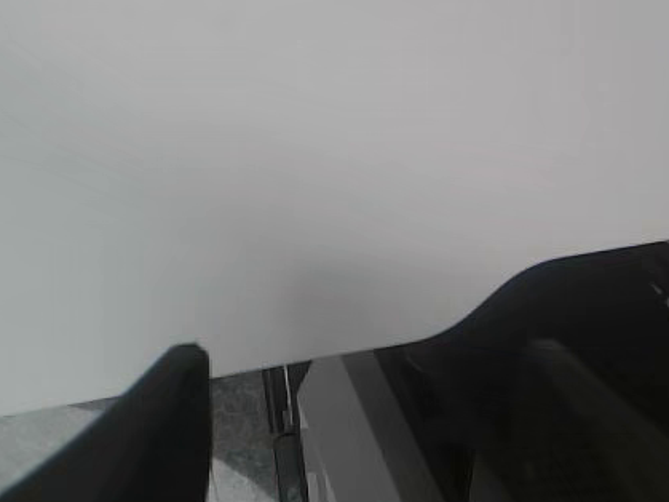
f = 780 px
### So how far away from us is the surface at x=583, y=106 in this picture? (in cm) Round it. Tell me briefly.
About 32 centimetres.

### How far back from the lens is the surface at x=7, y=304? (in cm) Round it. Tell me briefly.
Maybe 30 centimetres.

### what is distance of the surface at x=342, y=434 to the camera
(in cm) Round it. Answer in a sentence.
The surface at x=342, y=434 sits about 83 centimetres away.

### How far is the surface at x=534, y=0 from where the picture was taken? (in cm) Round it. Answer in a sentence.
That's 31 centimetres.

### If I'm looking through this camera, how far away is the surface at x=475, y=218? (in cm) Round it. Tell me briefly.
Estimated at 32 centimetres.

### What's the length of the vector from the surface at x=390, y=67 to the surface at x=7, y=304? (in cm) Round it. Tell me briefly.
Roughly 17 centimetres in a straight line.

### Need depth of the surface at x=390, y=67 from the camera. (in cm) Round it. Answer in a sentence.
The depth is 30 centimetres.

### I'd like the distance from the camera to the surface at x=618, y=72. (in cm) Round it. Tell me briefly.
About 32 centimetres.

